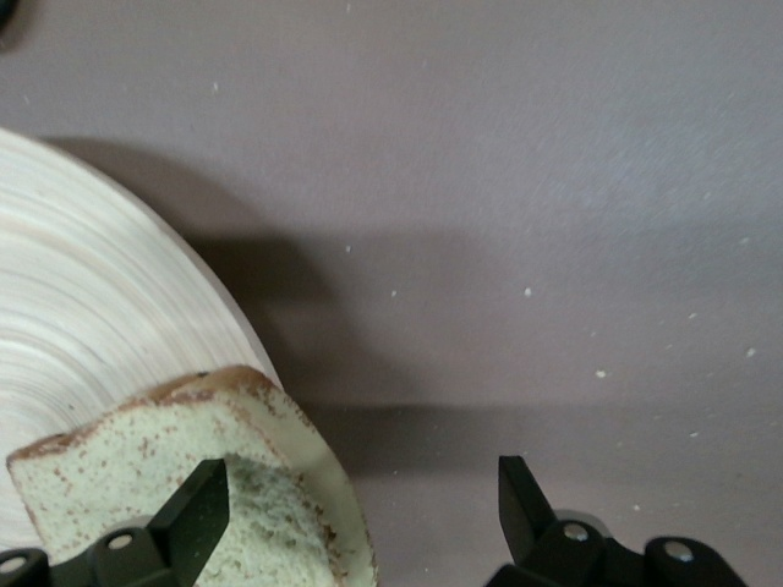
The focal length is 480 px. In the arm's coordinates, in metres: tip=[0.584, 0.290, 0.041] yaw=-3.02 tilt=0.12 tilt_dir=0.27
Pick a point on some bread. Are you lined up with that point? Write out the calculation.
Bread: at (102, 476)
Spot straight below the gripper: (363, 467)
Offset right in the picture ≈ -0.091 m
Offset up in the picture ≈ -0.003 m
Picture right, in the arm's axes = (cos(yaw), sin(yaw)) = (cos(-3.02), sin(-3.02)) = (-0.993, -0.121)
Picture up, in the arm's axes = (-sin(yaw), cos(yaw)) = (0.121, -0.993)
Move = offset right · picture right + offset up · picture up = -0.091 · (-0.993, -0.121) + (-0.003) · (0.121, -0.993) = (0.090, 0.014) m
Goal = tip + move = (0.584, 0.290) + (0.090, 0.014) = (0.674, 0.304) m
Length of the move = √(0.090² + 0.014²) = 0.091 m
Lined up (within 0.02 m)? 0.091 ≥ 0.02, so no
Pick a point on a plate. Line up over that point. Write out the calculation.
Plate: at (113, 308)
Spot straight below the gripper: (363, 467)
Offset right in the picture ≈ -0.104 m
Offset up in the picture ≈ 0.052 m
Picture right, in the arm's axes = (cos(yaw), sin(yaw)) = (cos(-3.02), sin(-3.02)) = (-0.993, -0.121)
Picture up, in the arm's axes = (-sin(yaw), cos(yaw)) = (0.121, -0.993)
Move = offset right · picture right + offset up · picture up = -0.104 · (-0.993, -0.121) + 0.052 · (0.121, -0.993) = (0.110, -0.039) m
Goal = tip + move = (0.584, 0.290) + (0.110, -0.039) = (0.694, 0.251) m
Length of the move = √(0.110² + (-0.039)²) = 0.117 m
Lined up before the move (within 0.02 m)? 0.117 ≥ 0.02, so no
